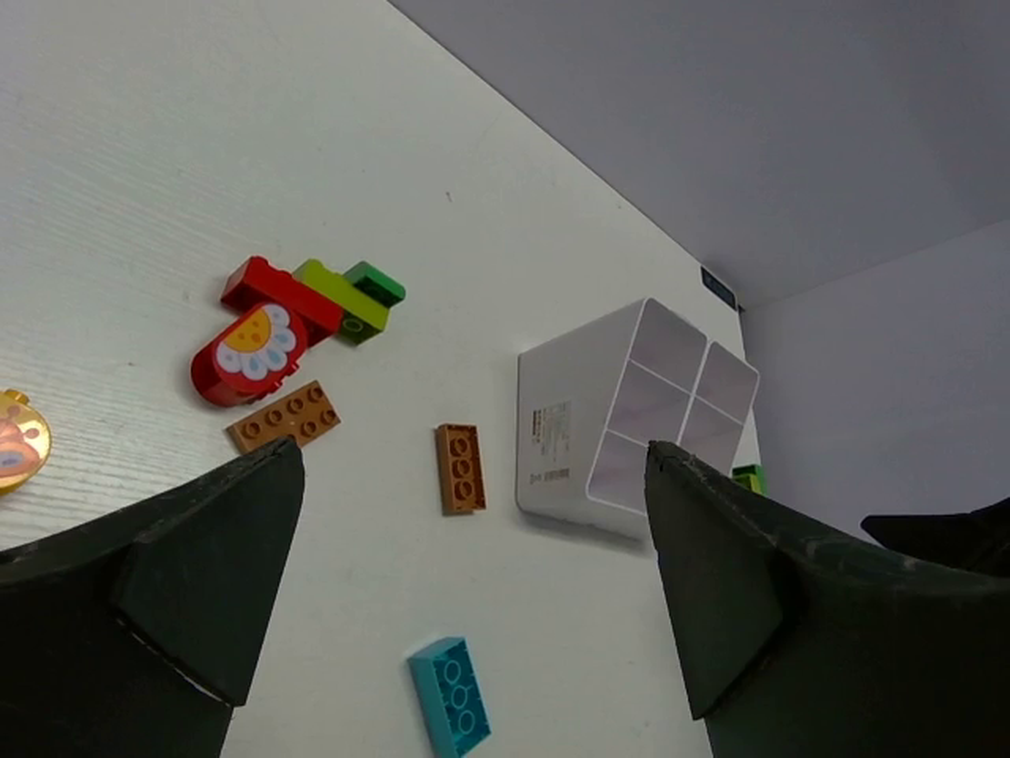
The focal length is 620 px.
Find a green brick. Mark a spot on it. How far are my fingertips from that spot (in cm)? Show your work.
Where the fingertips would meet: pixel (470, 454), depth ≈ 14.9 cm
Green brick: pixel (366, 277), depth ≈ 39.4 cm
Ahead = object depth − fingertip depth = 39.4 − 14.9 = 24.5 cm
Right of the fingertips ≈ -7.5 cm
Down from the fingertips ≈ -8.5 cm
Straight-line distance = √(ahead² + right² + down²) = √(24.5² + (-7.5)² + (-8.5)²) = 27.0 cm
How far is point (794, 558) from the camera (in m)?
0.077
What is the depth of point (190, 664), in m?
0.095
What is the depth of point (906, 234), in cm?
83.0
